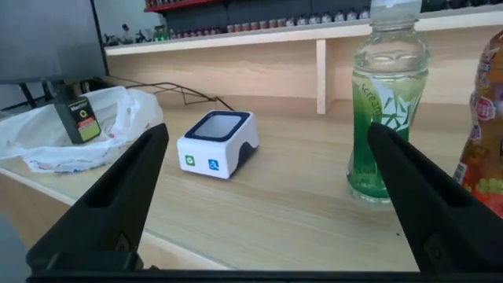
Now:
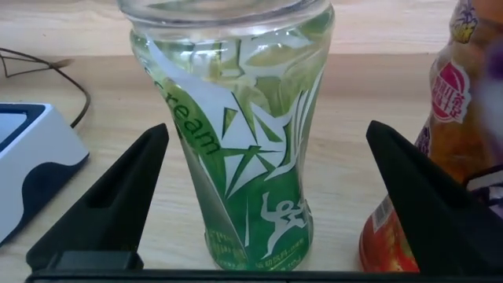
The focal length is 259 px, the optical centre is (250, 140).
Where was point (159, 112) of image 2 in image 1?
[294, 128]
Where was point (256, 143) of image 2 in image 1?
[396, 112]
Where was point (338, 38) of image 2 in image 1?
[426, 91]
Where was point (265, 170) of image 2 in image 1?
[396, 126]
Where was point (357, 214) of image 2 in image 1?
hidden
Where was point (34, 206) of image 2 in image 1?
[239, 163]
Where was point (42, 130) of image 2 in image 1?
[248, 124]
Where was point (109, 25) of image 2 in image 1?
[254, 76]
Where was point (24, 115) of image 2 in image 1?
[239, 117]
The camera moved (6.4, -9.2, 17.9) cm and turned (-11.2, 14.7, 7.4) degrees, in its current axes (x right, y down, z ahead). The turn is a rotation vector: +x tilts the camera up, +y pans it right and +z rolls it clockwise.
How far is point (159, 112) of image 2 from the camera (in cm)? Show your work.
Same point in image 1: (294, 128)
Lens distortion: small
With the camera's turn undone = (294, 128) rotated by (11.2, -14.7, -7.4) degrees = (222, 75)
Disparity in x = 222 − 159 = 63 px
Pixels from centre = 222 − 250 = -28 px
Depth = (focal length × move right − pixels from centre × move ahead) / disparity = (259 × 6.4 − (-28) × 17.9) / 63 = (1657.6 − (-501.2)) / 63 = 2158.8 / 63 = 34.3 cm
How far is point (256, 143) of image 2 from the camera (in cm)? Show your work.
Same point in image 1: (396, 112)
Lens distortion: small
With the camera's turn undone = (396, 112) rotated by (11.2, -14.7, -7.4) degrees = (315, 51)
Disparity in y = 51 − 143 = -92 px
Pixels from centre = 51 − 140 = -89 px
Depth = (focal length × move down − pixels from centre × move ahead) / disparity = (259 × (-9.2) − (-89) × 17.9) / (-92) = (-2382.8 − (-1593.1)) / (-92) = -789.7 / (-92) = 8.6 cm
